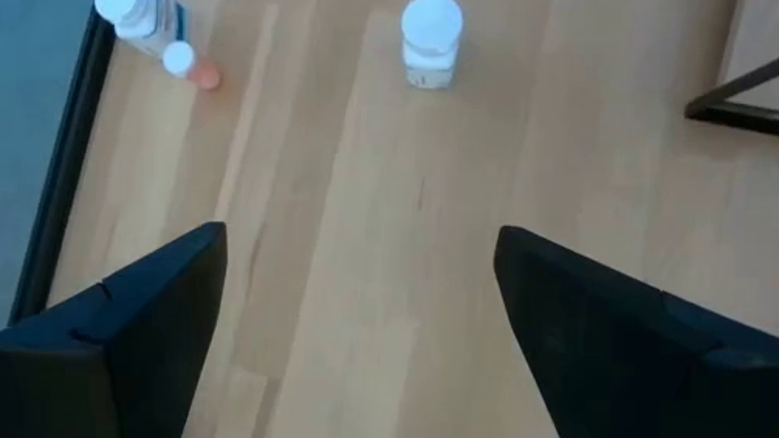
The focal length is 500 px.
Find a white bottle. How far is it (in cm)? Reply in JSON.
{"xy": [431, 14], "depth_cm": 32.9}
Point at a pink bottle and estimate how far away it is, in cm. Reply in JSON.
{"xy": [191, 67], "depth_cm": 39.7}
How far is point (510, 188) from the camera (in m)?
0.384
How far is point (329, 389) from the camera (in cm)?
39.8
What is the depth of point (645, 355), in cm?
6.4
